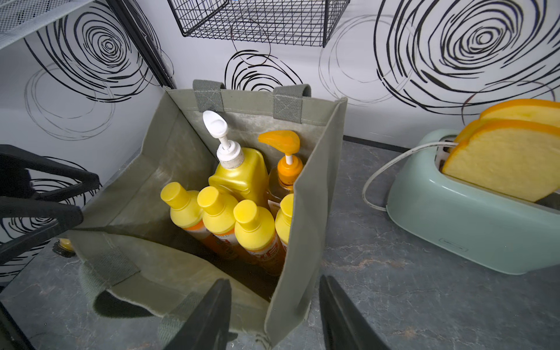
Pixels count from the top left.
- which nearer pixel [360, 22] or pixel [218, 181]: Pixel [218, 181].
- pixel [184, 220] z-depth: 273 mm.
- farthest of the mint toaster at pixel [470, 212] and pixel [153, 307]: The mint toaster at pixel [470, 212].
